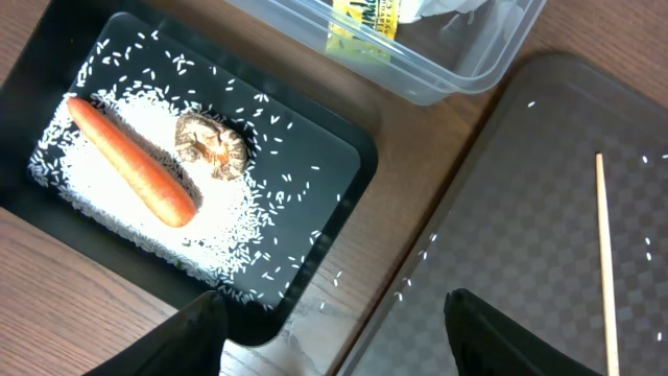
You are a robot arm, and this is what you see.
Q1. Calculate the gripper-frame translation, excluding approach, that aligns the gripper with the black tray at 70,27.
A1. Left by 21.2 cm, up by 6.9 cm.

Q2. How far off is the orange carrot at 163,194 from whoever took this picture?
A2. About 26.2 cm.

Q3. fingertips to the black tray at 70,27, forward component along the gripper's pointing direction only?
A3. About 22.6 cm.

